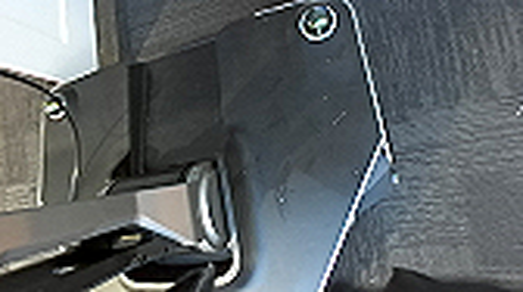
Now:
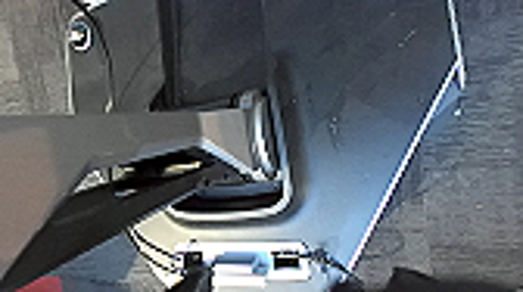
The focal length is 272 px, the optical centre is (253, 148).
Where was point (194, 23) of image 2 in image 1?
[161, 96]
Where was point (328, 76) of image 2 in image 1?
[274, 149]
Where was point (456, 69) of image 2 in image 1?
[382, 146]
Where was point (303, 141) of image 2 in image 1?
[253, 209]
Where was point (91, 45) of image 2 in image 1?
[66, 114]
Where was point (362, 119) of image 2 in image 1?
[305, 189]
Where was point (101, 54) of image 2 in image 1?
[73, 123]
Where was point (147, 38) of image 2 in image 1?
[116, 110]
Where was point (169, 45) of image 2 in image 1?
[137, 116]
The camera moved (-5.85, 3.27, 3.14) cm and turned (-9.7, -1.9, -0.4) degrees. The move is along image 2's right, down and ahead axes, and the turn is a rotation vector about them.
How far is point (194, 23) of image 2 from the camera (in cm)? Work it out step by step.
Match in image 1: (161, 96)
Lens distortion: small
Corrected for the turn = (161, 96) rotated by (9.7, 1.9, 0.4) degrees = (167, 46)
Shift in x = 167 − 194 = -27 px
Pixels from centre = 167 − 253 = -86 px
Depth = (focal length × move right − pixels from centre × move ahead) / shift = (272 × (-5.85) − (-86) × 3.14) / (-27) = (-1591.2 − (-270.04)) / (-27) = -1321.16 / (-27) = 48.9 cm
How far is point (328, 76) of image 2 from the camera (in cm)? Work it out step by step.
Match in image 1: (274, 149)
Lens distortion: small
Corrected for the turn = (274, 149) rotated by (9.7, 1.9, 0.4) degrees = (284, 103)
Shift in x = 284 − 328 = -44 px
Pixels from centre = 284 − 253 = 31 px
Depth = (focal length × move right − pixels from centre × move ahead) / shift = (272 × (-5.85) − 31 × 3.14) / (-44) = (-1591.2 − 97.34) / (-44) = -1688.54 / (-44) = 38.4 cm
